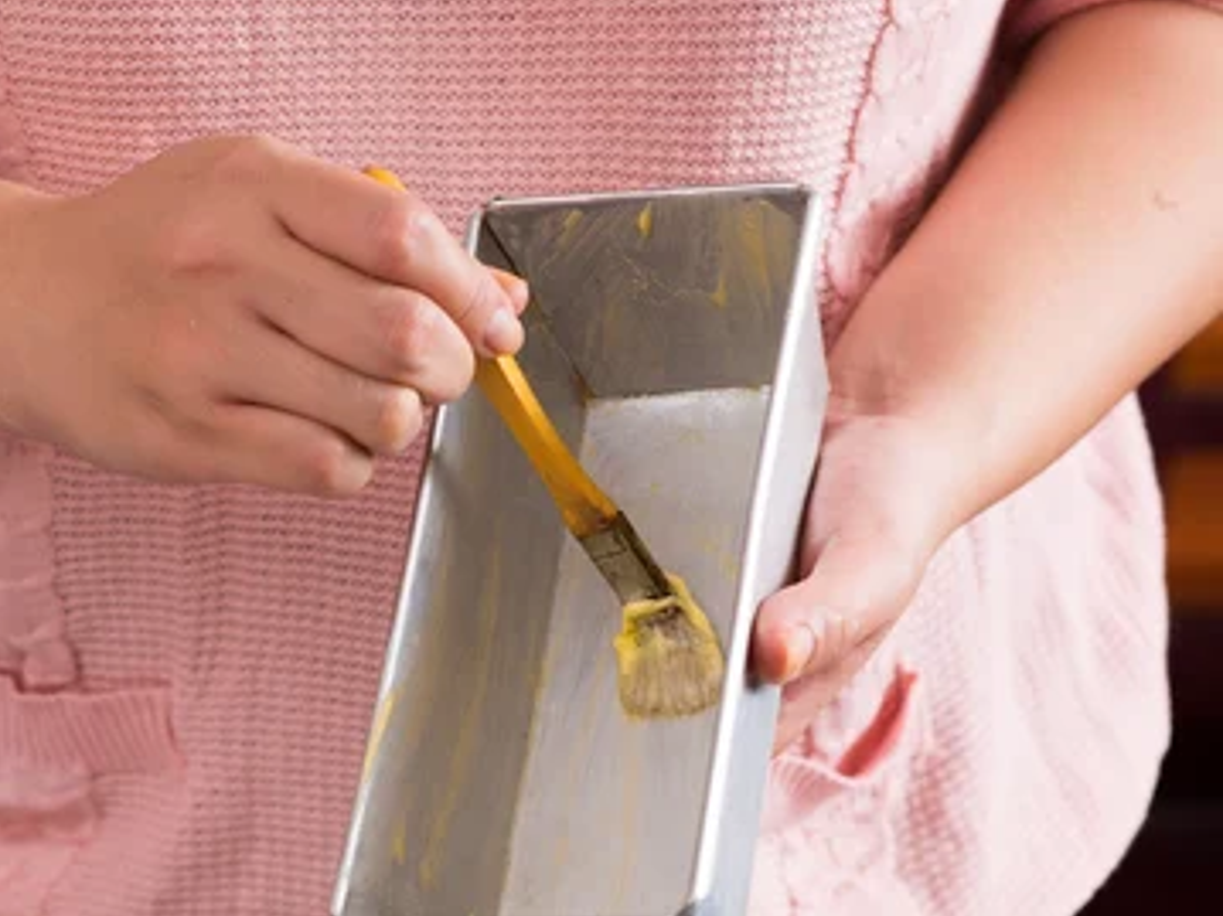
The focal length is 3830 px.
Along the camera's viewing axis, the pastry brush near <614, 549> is 105 centimeters out.
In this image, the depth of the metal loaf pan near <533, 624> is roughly 110 centimeters.
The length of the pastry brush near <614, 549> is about 17 centimeters.
